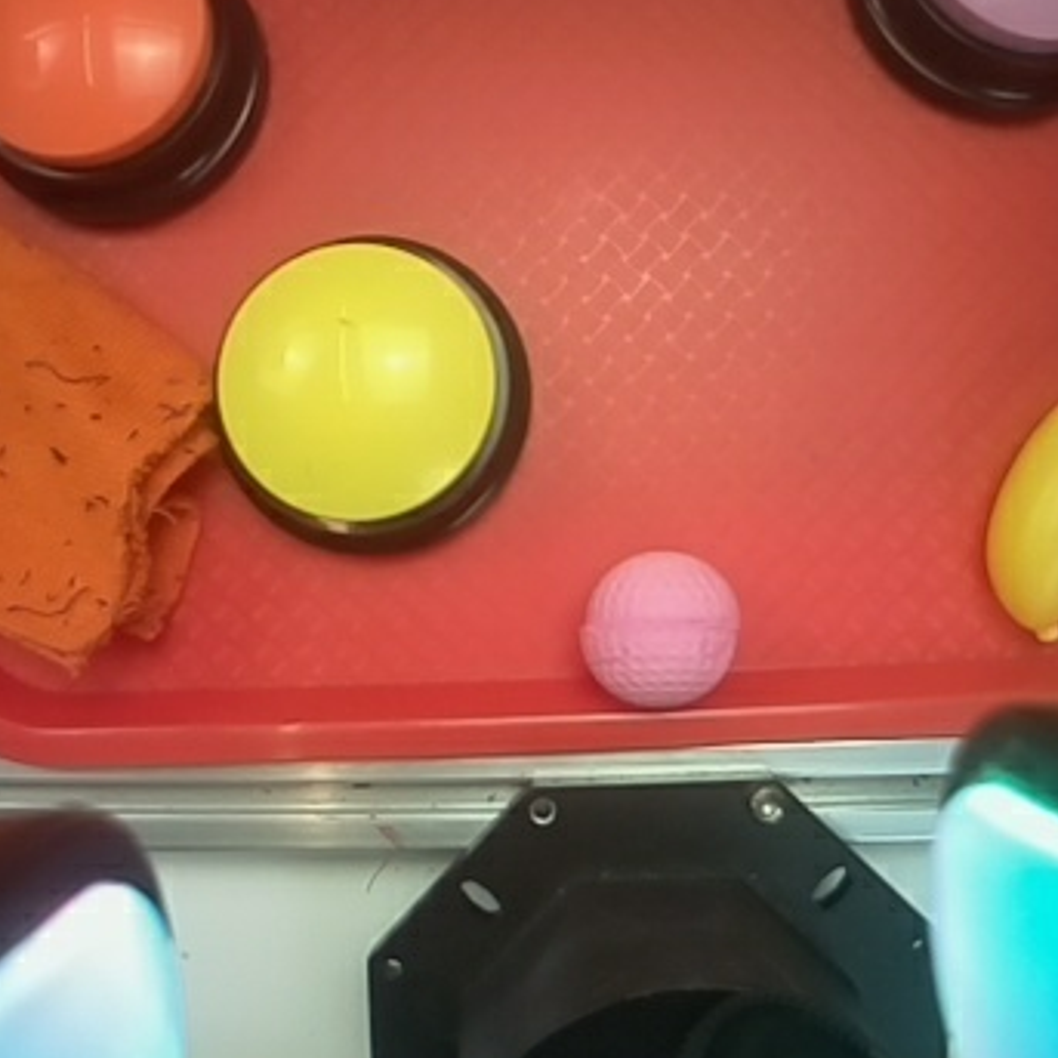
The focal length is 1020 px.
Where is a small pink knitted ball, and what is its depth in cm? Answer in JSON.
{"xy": [664, 633], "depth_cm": 25.5}
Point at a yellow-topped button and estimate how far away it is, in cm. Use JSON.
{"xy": [365, 393], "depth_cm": 24.9}
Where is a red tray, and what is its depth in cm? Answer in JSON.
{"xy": [680, 186], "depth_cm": 29.1}
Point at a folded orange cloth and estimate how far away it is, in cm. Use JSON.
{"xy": [10, 442], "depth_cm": 25.1}
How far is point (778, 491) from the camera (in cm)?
28.8
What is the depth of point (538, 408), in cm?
28.7
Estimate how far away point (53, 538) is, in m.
0.249
